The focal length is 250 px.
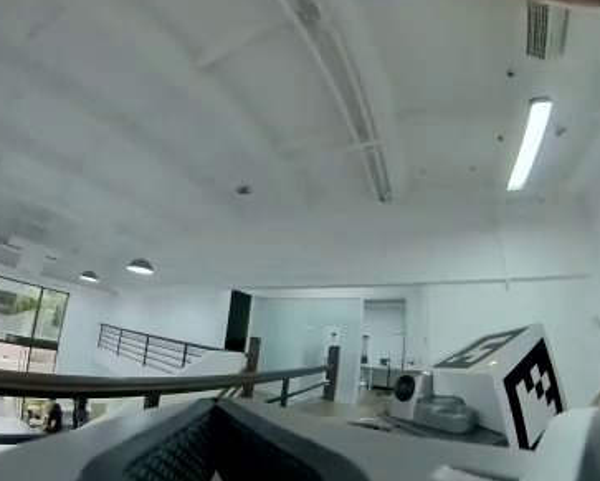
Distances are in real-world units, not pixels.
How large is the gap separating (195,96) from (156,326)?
186.71 inches

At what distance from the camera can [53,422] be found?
105.16 inches

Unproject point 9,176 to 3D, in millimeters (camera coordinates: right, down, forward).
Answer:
(-4908, -1464, 2468)

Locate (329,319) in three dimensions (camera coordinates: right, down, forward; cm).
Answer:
(68.1, 165.7, 530.2)

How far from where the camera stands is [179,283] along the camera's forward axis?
490.6 cm

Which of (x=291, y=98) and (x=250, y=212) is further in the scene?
(x=250, y=212)

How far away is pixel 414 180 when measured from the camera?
146.05 inches

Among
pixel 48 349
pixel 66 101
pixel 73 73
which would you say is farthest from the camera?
pixel 48 349

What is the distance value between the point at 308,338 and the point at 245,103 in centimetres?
452.9

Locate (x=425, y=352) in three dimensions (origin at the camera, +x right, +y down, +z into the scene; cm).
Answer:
(176.4, 141.9, 321.3)

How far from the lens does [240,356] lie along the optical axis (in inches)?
140.12

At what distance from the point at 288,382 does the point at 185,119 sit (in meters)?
3.10

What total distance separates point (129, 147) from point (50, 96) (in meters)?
1.28

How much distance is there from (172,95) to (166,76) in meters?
0.24

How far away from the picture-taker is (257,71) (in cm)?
229.0

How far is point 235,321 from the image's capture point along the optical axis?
4.95 meters

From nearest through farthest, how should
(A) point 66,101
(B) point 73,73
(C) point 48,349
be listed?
(B) point 73,73 → (A) point 66,101 → (C) point 48,349

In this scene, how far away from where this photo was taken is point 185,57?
201.2 centimetres

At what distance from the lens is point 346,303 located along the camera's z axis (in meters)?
5.34

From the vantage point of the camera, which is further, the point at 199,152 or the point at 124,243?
the point at 124,243

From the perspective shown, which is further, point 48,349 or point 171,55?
point 48,349

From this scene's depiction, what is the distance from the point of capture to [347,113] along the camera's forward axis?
2.50 metres

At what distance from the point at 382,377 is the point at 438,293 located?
3.98 m
